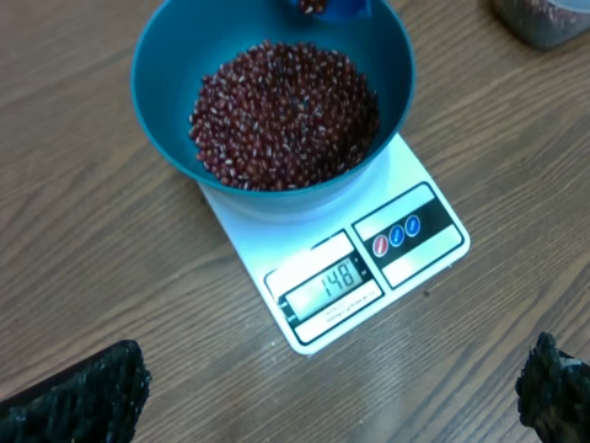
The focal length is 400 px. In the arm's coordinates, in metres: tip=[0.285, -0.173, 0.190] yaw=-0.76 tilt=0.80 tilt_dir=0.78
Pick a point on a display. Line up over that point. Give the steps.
Display: pixel (333, 283)
Where the gripper would land: (330, 363)
Offset right in the image ≈ 0.001 m
Offset up in the image ≈ 0.053 m
Image right, in the arm's axes = (cos(yaw), sin(yaw)) = (cos(-0.76), sin(-0.76)) = (0.725, -0.689)
Image up, in the arm's axes = (-sin(yaw), cos(yaw)) = (0.689, 0.725)
Move = offset right · image right + offset up · image up = 0.001 · (0.725, -0.689) + 0.053 · (0.689, 0.725) = (0.037, 0.038) m
Goal = tip + move = (0.285, -0.173) + (0.037, 0.038) = (0.322, -0.135) m
Length of the move = √(0.037² + 0.038²) = 0.053 m
Lined up already (within 0.02 m)? 0.053 ≥ 0.02, so no
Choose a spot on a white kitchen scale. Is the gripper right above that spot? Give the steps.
White kitchen scale: pixel (336, 257)
Where the gripper would land: (330, 363)
Offset right in the image ≈ 0.003 m
Offset up in the image ≈ 0.071 m
Image right, in the arm's axes = (cos(yaw), sin(yaw)) = (cos(-0.76), sin(-0.76)) = (0.725, -0.689)
Image up, in the arm's axes = (-sin(yaw), cos(yaw)) = (0.689, 0.725)
Move = offset right · image right + offset up · image up = 0.003 · (0.725, -0.689) + 0.071 · (0.689, 0.725) = (0.051, 0.049) m
Goal = tip + move = (0.285, -0.173) + (0.051, 0.049) = (0.336, -0.124) m
Length of the move = √(0.051² + 0.049²) = 0.071 m
Lined up (within 0.02 m)? 0.071 ≥ 0.02, so no
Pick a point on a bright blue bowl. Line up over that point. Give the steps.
Bright blue bowl: pixel (199, 31)
Where the gripper would land: (330, 363)
Offset right in the image ≈ -0.096 m
Offset up in the image ≈ 0.214 m
Image right, in the arm's axes = (cos(yaw), sin(yaw)) = (cos(-0.76), sin(-0.76)) = (0.725, -0.689)
Image up, in the arm's axes = (-sin(yaw), cos(yaw)) = (0.689, 0.725)
Move = offset right · image right + offset up · image up = -0.096 · (0.725, -0.689) + 0.214 · (0.689, 0.725) = (0.078, 0.221) m
Goal = tip + move = (0.285, -0.173) + (0.078, 0.221) = (0.363, 0.048) m
Length of the move = √(0.078² + 0.221²) = 0.234 m
Lined up already (within 0.02 m)? 0.234 ≥ 0.02, so no
